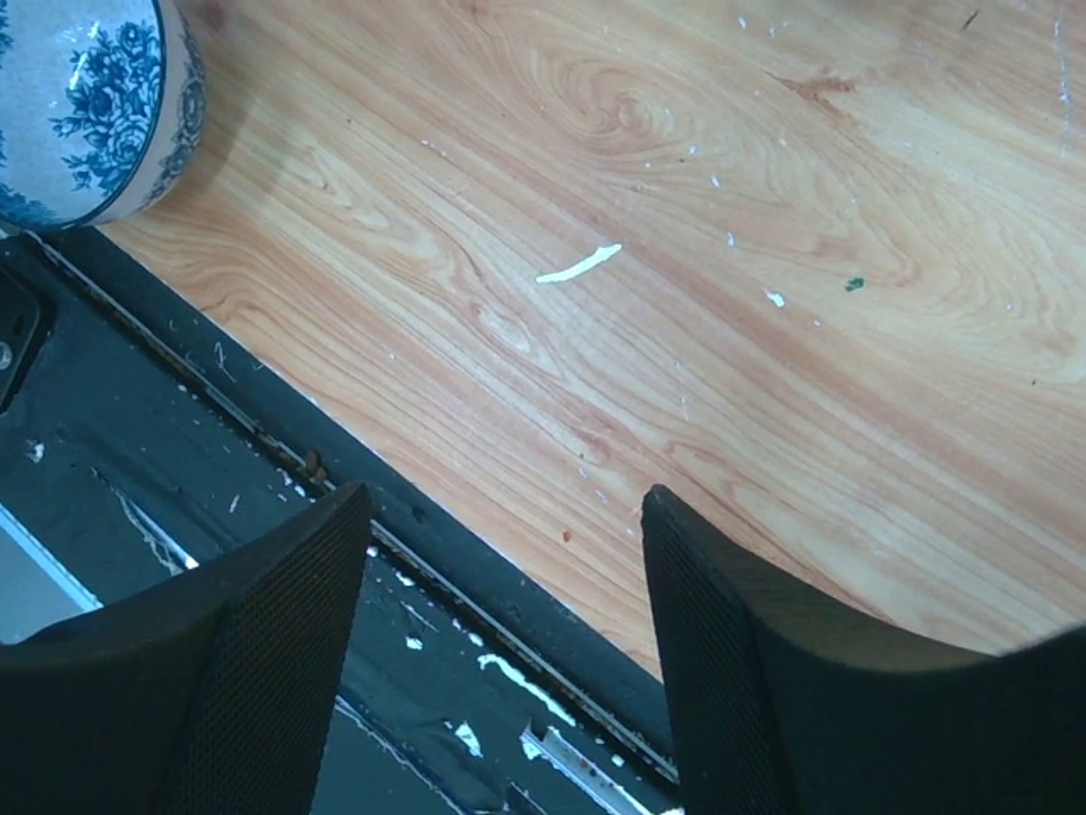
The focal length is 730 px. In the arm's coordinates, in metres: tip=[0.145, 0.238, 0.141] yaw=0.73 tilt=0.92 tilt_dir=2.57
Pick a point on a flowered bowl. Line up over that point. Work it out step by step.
Flowered bowl: at (72, 89)
Spot straight below the gripper: (632, 458)
Gap right in the image ≈ -0.241 m
Gap up in the image ≈ 0.157 m
Image right, in the arm's axes = (cos(yaw), sin(yaw)) = (cos(0.73), sin(0.73)) = (0.745, 0.667)
Image up, in the arm's axes = (-sin(yaw), cos(yaw)) = (-0.667, 0.745)
Move = gap right · image right + gap up · image up = -0.241 · (0.745, 0.667) + 0.157 · (-0.667, 0.745) = (-0.284, -0.044) m
Goal = tip + move = (0.145, 0.238) + (-0.284, -0.044) = (-0.139, 0.194) m
Distance to move = √((-0.284)² + (-0.044)²) = 0.287 m
Lined up to begin with (within 0.02 m)? 0.287 ≥ 0.02, so no
